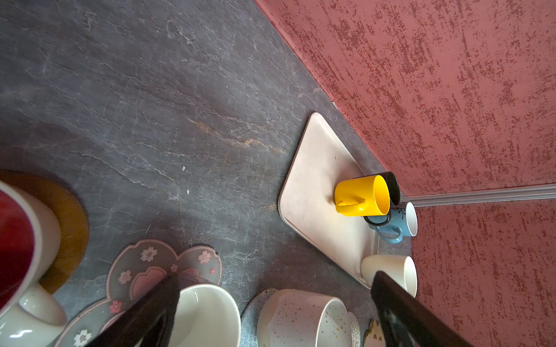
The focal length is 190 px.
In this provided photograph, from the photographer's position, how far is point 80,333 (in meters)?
0.173

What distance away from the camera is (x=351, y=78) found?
0.517 m

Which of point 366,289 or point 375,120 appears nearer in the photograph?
point 366,289

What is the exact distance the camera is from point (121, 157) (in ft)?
0.704

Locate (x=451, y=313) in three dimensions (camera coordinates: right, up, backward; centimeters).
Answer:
(59.8, -44.9, -66.5)

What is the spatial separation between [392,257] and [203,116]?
1.606 feet

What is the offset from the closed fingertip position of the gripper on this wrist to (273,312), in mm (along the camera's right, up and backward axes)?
(-2, -113, -151)

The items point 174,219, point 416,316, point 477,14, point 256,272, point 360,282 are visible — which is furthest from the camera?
point 360,282

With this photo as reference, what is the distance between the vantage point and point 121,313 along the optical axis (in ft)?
0.628

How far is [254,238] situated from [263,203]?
0.056 metres

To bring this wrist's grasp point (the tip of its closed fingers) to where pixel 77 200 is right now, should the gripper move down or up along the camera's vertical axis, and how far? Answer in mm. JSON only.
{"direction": "up", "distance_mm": 26}

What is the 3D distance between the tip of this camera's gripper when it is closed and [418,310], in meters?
0.057

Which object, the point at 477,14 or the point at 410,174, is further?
the point at 410,174

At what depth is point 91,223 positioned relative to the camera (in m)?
0.190

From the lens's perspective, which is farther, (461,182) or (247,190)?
(461,182)

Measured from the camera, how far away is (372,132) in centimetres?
64.4

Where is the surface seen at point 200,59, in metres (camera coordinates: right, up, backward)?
(-0.116, 0.162, -0.301)

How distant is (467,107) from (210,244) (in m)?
0.658

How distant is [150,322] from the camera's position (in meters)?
0.074

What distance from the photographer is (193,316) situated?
0.213m

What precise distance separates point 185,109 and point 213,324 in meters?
0.244

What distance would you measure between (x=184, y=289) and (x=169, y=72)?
252 millimetres

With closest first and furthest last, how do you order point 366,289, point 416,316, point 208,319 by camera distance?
point 416,316, point 208,319, point 366,289

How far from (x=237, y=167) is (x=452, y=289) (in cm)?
87.6

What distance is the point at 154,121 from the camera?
0.244m

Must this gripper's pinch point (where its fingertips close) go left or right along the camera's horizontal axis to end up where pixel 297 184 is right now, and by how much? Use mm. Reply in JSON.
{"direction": "right", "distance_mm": 43}

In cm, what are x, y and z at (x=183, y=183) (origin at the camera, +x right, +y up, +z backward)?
(-12.0, -1.4, -25.3)
